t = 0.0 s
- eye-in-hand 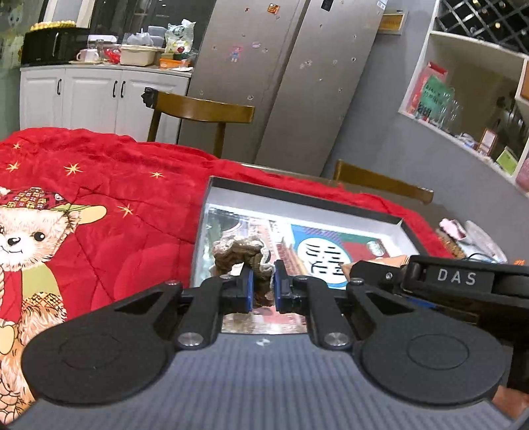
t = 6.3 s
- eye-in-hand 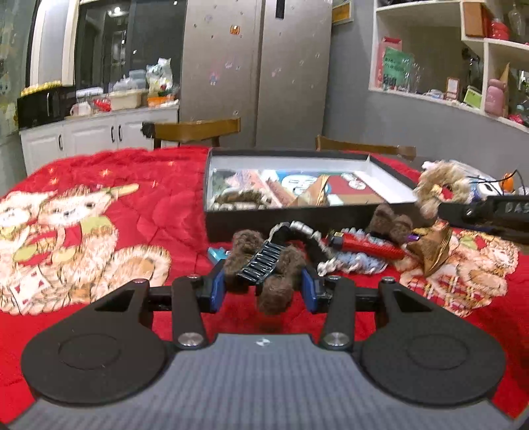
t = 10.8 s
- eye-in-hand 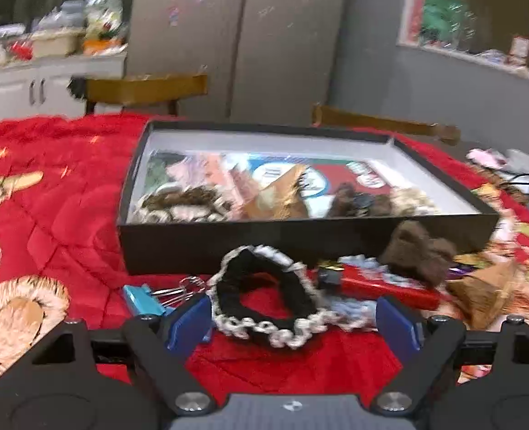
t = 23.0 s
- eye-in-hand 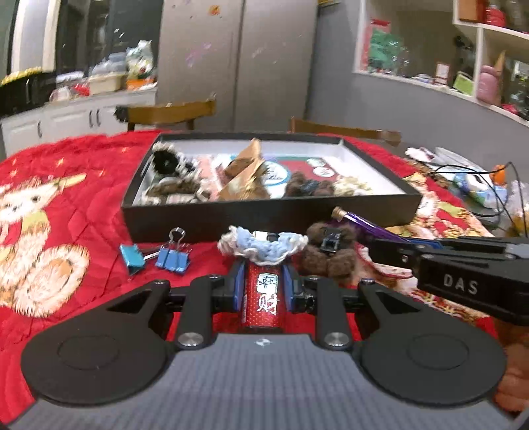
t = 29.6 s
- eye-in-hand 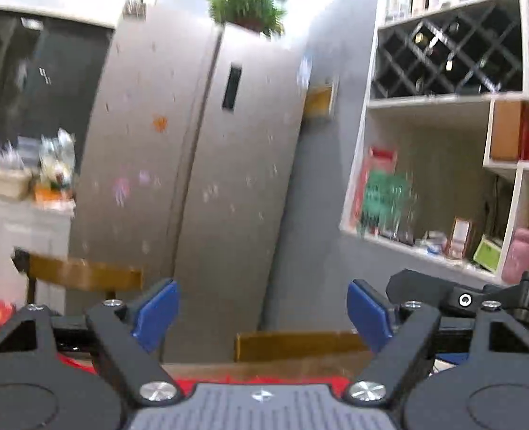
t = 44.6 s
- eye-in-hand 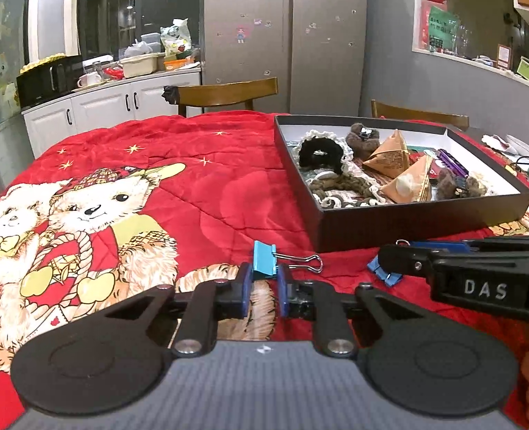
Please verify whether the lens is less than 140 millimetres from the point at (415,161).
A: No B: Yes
A: No
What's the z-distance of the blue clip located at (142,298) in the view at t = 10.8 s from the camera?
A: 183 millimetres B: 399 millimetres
A: 183 millimetres
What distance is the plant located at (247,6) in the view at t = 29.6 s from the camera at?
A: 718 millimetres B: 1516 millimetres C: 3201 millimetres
B: 1516 millimetres
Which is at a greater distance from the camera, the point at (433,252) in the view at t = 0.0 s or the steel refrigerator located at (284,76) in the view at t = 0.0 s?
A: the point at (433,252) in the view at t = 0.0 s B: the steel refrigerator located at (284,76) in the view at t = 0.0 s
B: the steel refrigerator located at (284,76) in the view at t = 0.0 s
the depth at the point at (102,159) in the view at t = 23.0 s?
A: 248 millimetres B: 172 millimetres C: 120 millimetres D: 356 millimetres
D: 356 millimetres
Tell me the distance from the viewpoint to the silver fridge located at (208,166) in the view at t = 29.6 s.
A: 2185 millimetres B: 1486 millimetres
B: 1486 millimetres
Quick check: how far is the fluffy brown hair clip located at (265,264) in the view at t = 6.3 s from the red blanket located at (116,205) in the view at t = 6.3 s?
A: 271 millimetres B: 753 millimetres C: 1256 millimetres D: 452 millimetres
A: 271 millimetres
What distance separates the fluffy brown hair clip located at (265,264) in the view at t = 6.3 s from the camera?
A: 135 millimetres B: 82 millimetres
A: 135 millimetres
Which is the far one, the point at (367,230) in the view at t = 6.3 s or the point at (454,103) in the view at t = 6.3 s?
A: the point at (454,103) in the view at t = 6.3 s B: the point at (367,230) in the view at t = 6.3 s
A: the point at (454,103) in the view at t = 6.3 s
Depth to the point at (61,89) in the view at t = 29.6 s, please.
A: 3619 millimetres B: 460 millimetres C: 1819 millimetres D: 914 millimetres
C: 1819 millimetres
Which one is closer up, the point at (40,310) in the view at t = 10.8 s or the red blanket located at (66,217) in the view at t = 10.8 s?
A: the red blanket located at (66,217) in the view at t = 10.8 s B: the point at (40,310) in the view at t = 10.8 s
B: the point at (40,310) in the view at t = 10.8 s
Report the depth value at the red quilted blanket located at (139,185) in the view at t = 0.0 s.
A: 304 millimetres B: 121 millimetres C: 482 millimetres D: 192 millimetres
A: 304 millimetres
